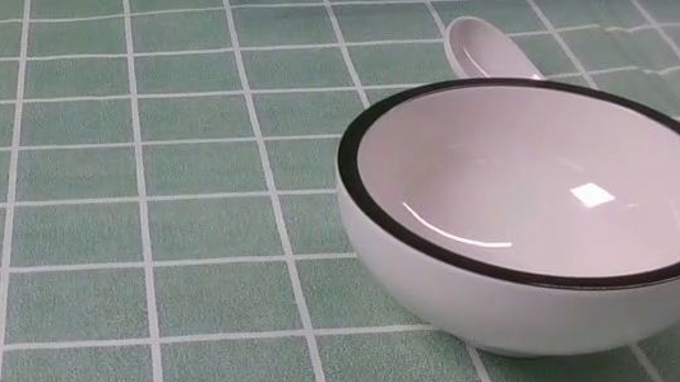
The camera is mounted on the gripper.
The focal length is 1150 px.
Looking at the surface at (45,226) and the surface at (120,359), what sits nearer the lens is the surface at (120,359).
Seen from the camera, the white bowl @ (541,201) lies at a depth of 0.376 metres.
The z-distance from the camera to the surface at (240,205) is 0.413 metres.
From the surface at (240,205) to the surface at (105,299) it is 0.070 metres.
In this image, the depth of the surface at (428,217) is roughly 0.360 metres.
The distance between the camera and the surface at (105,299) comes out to 0.363 metres.
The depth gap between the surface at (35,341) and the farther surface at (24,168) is 0.082 metres.
